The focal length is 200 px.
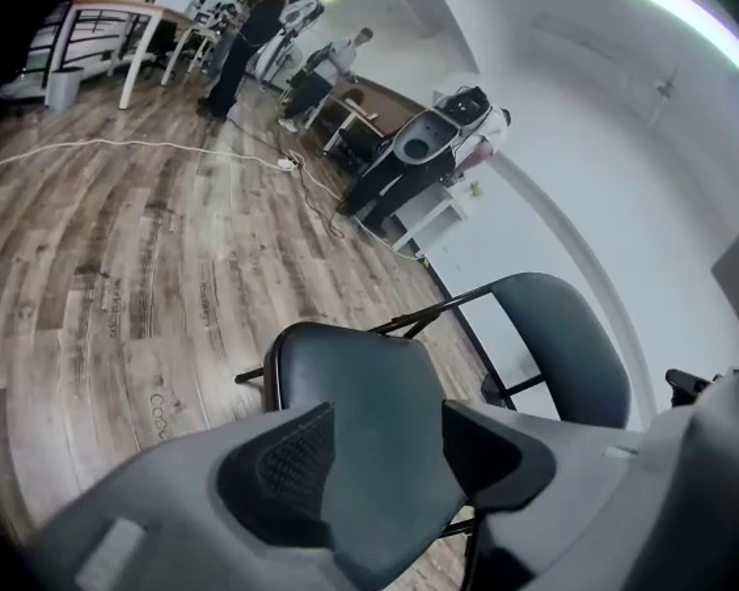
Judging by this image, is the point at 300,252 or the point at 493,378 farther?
the point at 493,378

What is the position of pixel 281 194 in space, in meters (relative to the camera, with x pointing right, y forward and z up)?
(-0.598, 1.213, 0.678)

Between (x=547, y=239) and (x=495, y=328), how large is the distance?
1052mm

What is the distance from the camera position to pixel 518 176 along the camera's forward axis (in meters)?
1.60

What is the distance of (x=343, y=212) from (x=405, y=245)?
92.1cm

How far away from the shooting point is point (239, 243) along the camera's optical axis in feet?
2.58

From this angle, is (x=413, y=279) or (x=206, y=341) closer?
(x=206, y=341)

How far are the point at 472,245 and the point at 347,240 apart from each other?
4.569 ft

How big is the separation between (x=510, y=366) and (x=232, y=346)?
2.28m

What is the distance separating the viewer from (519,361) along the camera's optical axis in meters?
1.63

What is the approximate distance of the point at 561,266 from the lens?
1.39 metres

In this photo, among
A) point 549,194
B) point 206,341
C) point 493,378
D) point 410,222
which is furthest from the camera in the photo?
point 410,222

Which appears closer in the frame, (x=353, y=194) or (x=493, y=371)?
(x=353, y=194)

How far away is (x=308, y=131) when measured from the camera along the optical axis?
283.1 centimetres

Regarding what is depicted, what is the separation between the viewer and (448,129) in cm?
105.3

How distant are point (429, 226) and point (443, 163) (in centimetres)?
108.3

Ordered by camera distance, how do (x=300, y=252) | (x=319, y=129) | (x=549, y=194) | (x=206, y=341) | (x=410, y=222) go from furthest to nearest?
1. (x=319, y=129)
2. (x=410, y=222)
3. (x=549, y=194)
4. (x=300, y=252)
5. (x=206, y=341)

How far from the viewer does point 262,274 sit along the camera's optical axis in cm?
78.6

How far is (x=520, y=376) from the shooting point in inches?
63.06

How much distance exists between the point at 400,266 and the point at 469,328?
1049mm

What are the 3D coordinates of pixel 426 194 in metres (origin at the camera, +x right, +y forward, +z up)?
(0.696, 2.286, 1.281)

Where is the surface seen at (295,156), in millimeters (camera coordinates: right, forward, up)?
(-783, 1785, 1439)

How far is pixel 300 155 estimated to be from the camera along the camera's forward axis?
6.245 feet
